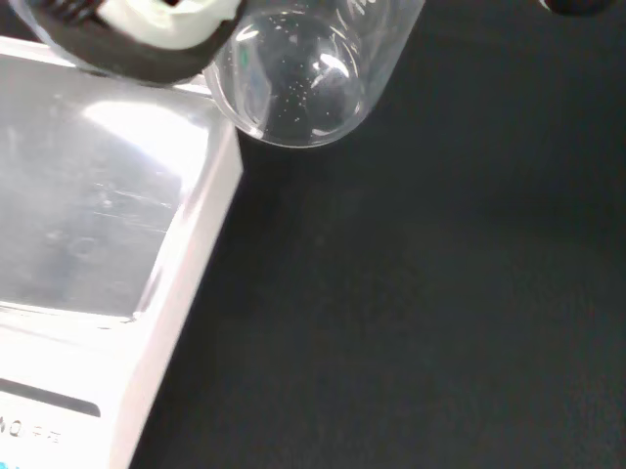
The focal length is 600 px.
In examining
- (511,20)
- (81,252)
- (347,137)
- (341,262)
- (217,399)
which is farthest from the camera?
(511,20)

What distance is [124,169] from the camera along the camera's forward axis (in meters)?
0.32

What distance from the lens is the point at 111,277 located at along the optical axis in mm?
285

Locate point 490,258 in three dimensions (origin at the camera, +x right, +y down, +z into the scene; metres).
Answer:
(0.112, 0.015, 0.383)

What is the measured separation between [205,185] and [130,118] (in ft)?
0.21

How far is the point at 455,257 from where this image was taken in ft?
1.25

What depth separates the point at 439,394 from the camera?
341 mm

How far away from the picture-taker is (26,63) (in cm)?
35.3

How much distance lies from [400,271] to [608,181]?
0.16 meters

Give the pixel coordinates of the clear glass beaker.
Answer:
(293, 73)

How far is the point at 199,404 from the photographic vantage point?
1.091 feet

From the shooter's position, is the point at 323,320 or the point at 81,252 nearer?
the point at 81,252

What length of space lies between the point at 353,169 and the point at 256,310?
0.398ft

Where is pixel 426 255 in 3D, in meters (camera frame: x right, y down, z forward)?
(0.071, 0.013, 0.382)

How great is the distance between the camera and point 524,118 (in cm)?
43.9

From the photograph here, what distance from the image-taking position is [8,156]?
0.32 metres

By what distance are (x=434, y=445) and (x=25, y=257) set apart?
232 millimetres

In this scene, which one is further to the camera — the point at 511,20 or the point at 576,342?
the point at 511,20
